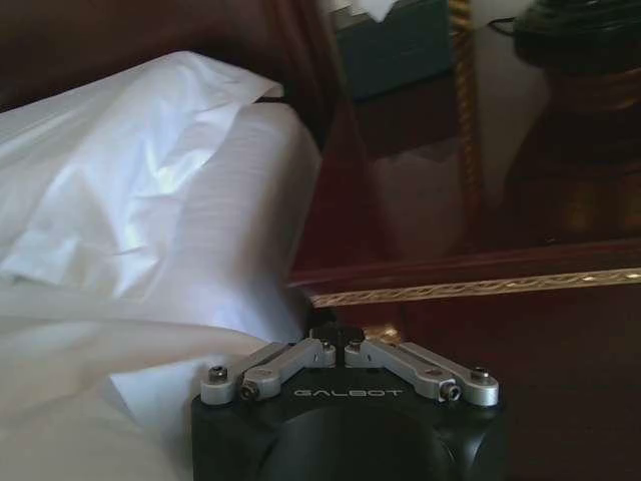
1. Find the distance between the surface at column 385, row 78 and the camera. Report lengths in inches.
about 24.0 inches
2. Tell which is farther away: the surface at column 91, row 194 or the surface at column 66, row 70.
the surface at column 66, row 70
3. Of the surface at column 391, row 78 and the surface at column 259, row 53, which has the smaller depth?
the surface at column 391, row 78
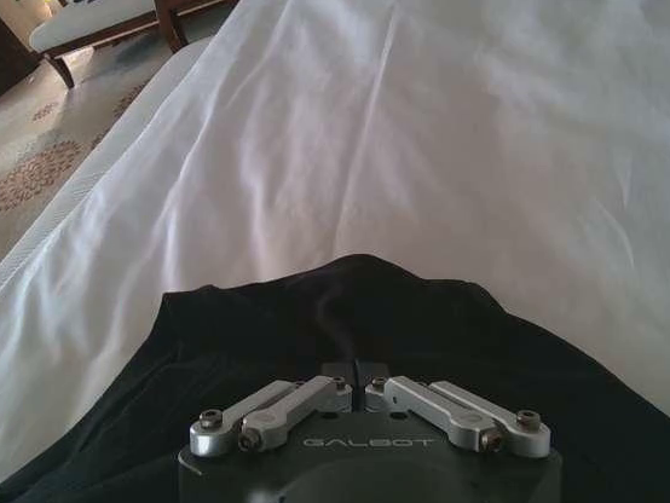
4. Find the distance between the surface at column 495, row 56 and the camera. Report lengths in inches.
about 16.6 inches
5. Tell which is farther away: the surface at column 446, row 352 or the surface at column 175, row 322.
the surface at column 175, row 322
6. Of the surface at column 487, row 417 and the surface at column 45, row 166, which has the smaller depth?
the surface at column 487, row 417
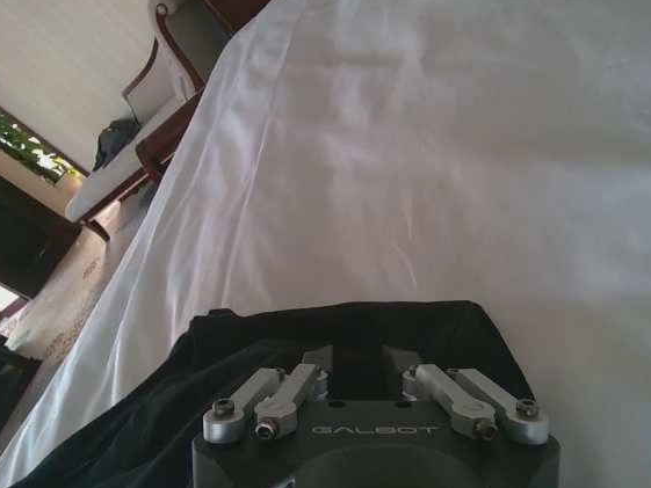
7. Find the distance between the surface at column 272, row 44 and the camera. Report lengths in inches.
about 34.6 inches
8. Tell which is farther away: the surface at column 363, row 124 or the surface at column 354, row 283.
the surface at column 363, row 124
9. Of the surface at column 533, row 165 and the surface at column 174, row 23, which has the smaller depth?
the surface at column 533, row 165
